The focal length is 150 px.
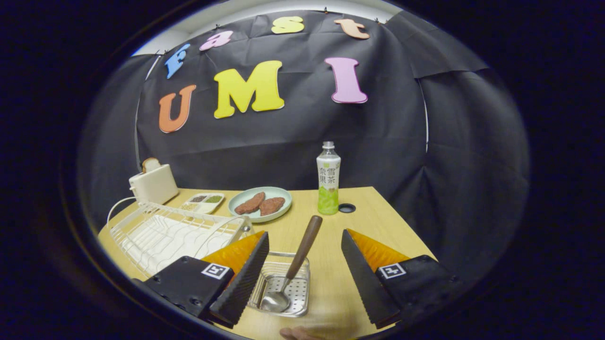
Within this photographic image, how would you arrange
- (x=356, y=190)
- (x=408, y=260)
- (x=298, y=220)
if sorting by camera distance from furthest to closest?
1. (x=356, y=190)
2. (x=298, y=220)
3. (x=408, y=260)

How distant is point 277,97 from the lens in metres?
0.536

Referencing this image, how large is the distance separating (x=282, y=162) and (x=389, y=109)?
1.823 ft

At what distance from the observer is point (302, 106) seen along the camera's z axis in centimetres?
55.3

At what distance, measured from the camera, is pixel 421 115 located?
543 mm

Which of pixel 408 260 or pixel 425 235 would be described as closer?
pixel 408 260

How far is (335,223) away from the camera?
35.7cm

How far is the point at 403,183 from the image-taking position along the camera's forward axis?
663 mm

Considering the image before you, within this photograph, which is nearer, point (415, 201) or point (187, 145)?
point (187, 145)

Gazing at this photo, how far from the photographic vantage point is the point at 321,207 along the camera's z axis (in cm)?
39.3

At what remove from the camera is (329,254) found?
25.1cm

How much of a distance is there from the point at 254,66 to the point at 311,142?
49.3cm

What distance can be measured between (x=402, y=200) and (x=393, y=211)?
0.422 m

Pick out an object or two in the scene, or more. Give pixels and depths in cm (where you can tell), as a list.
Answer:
- bottle (328, 179): 35.5 cm
- basket (298, 291)
- spoon (294, 264): 12.7 cm

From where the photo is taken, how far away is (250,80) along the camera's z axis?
1.637 feet

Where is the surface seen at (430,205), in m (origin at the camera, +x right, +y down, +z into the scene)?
(0.626, 0.180, 0.557)

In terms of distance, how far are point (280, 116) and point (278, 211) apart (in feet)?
1.384

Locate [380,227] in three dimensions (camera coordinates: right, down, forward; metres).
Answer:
(0.176, 0.147, 0.314)
